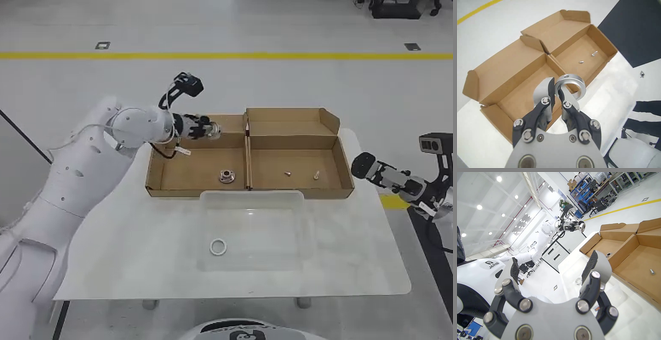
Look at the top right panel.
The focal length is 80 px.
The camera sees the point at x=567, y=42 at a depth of 14.6 in.
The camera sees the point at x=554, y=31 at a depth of 16.6 in.
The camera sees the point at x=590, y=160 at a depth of 1.9 in.
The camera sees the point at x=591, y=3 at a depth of 61.4 in.
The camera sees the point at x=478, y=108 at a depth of 11.6 in.
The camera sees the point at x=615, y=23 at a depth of 31.4 in.
